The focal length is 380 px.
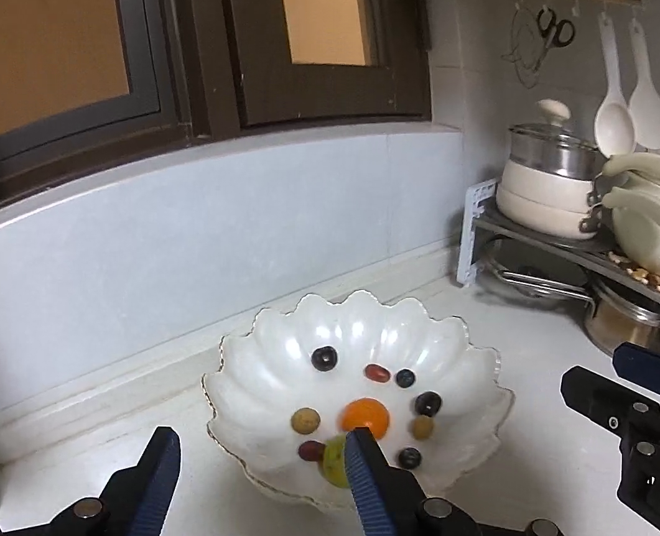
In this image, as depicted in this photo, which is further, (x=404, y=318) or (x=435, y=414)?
(x=404, y=318)

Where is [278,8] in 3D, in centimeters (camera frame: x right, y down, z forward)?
(-4.6, -33.7, 40.6)

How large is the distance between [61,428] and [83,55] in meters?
0.456

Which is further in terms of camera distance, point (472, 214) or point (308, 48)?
point (472, 214)

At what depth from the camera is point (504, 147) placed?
2.210ft

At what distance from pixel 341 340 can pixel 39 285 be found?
332 mm

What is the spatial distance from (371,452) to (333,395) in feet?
1.000

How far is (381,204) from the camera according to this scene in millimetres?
524

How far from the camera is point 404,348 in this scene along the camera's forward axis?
426 mm

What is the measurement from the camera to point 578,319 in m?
0.532

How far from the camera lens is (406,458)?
29.7cm

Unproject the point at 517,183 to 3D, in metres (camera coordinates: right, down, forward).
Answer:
(0.273, -0.131, 0.499)

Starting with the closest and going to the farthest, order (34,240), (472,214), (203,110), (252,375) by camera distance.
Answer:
(34,240) → (252,375) → (203,110) → (472,214)

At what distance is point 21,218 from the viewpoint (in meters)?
0.255

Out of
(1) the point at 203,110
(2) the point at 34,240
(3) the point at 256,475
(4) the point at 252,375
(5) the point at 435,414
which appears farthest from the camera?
(1) the point at 203,110

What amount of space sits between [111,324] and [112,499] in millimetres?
327

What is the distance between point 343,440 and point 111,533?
24.7 cm

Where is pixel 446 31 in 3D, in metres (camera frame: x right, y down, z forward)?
(0.208, -0.399, 0.531)

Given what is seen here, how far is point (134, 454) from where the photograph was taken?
31.3 cm

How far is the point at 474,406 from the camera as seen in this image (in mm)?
331

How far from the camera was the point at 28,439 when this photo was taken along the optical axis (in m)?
0.289

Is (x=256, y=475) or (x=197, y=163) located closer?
(x=256, y=475)

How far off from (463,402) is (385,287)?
9.84 inches
